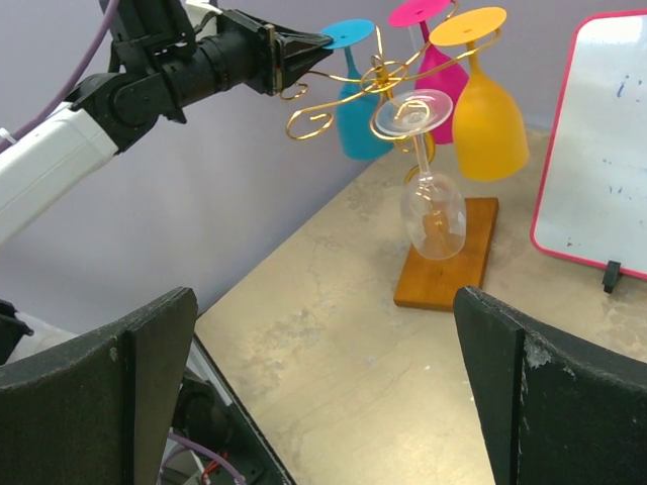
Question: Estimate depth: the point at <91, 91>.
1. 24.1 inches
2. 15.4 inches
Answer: 2

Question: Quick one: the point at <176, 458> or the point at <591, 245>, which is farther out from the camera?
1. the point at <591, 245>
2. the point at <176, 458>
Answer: 2

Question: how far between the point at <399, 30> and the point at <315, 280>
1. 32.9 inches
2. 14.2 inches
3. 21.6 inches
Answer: 3

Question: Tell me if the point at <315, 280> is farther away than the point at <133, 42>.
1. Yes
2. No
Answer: 1

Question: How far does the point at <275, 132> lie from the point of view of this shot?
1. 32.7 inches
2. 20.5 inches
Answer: 1

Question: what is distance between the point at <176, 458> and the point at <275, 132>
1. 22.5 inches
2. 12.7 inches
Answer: 1

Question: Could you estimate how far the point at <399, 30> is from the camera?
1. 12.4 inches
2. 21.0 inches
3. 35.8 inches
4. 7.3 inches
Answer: 3

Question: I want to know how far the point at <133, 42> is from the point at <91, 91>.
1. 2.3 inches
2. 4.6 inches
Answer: 1

